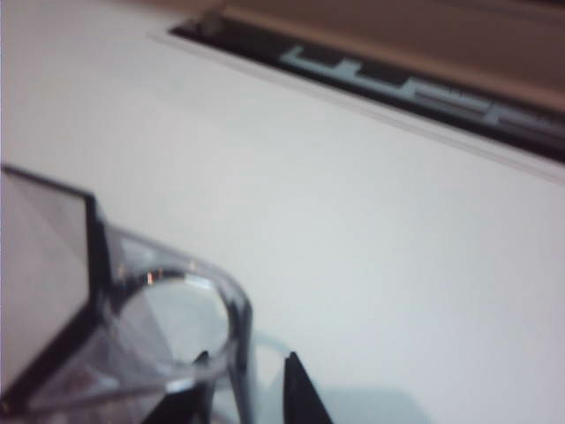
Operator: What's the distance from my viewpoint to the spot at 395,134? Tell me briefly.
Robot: It's roughly 27.1 centimetres from the lens.
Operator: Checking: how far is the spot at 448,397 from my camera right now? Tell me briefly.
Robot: About 15.6 centimetres.
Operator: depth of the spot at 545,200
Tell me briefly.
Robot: That's 22.2 centimetres.
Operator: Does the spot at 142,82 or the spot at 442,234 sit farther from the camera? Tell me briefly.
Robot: The spot at 142,82 is the farther one.
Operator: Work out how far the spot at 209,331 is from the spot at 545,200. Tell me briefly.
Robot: I get 19.1 centimetres.
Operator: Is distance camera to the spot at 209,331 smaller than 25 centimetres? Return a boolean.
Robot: true
